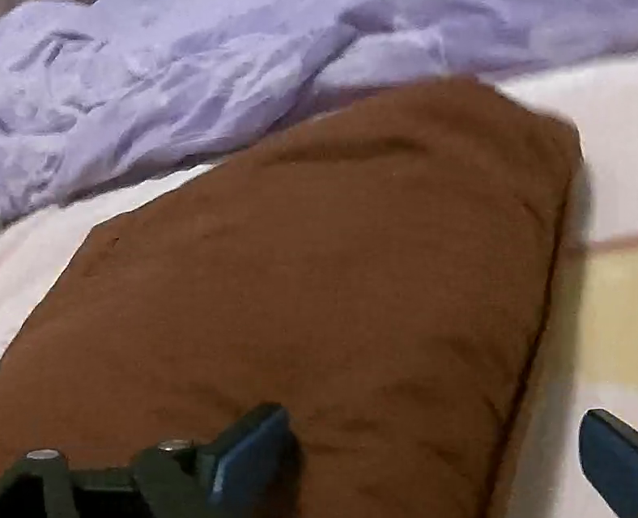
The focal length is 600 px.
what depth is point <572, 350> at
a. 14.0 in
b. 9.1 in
b
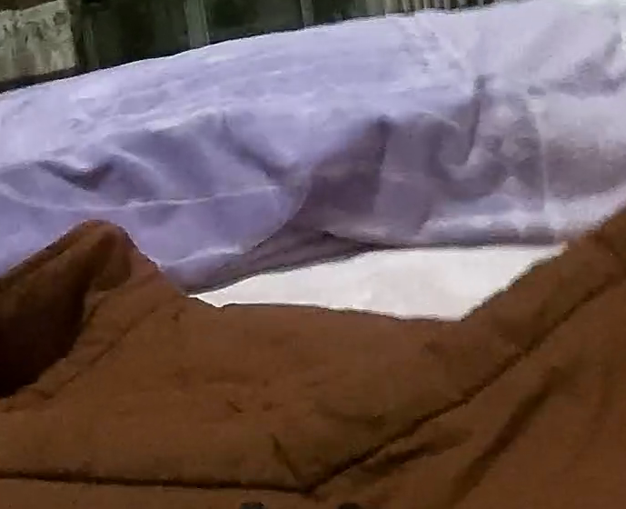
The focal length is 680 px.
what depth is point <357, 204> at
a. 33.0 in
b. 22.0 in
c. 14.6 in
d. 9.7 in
c
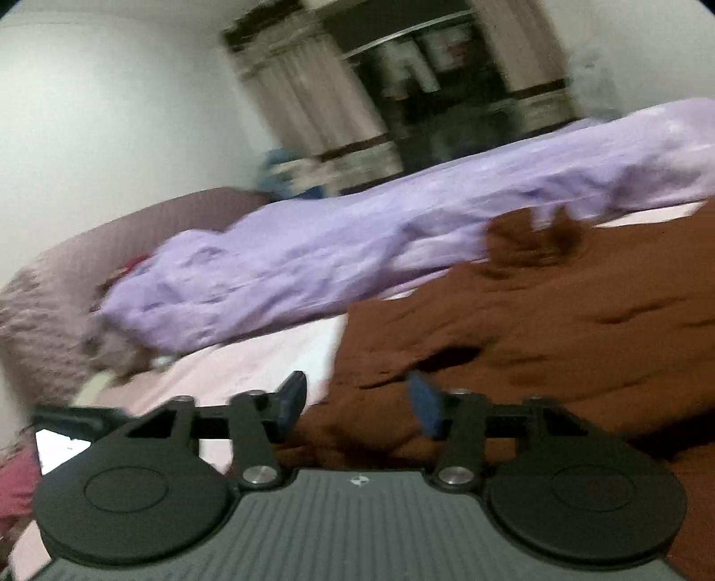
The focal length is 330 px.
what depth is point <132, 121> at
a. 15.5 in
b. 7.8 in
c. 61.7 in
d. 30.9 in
c
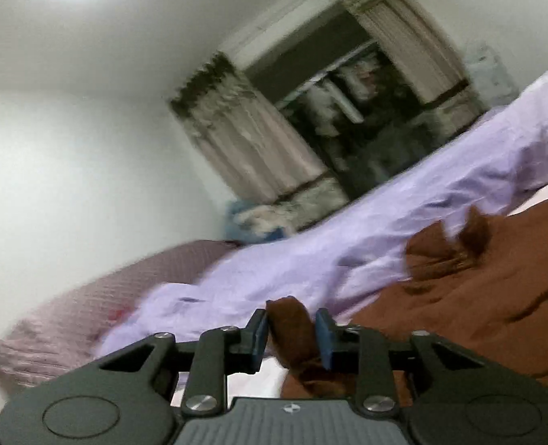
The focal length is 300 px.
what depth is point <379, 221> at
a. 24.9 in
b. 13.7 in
a
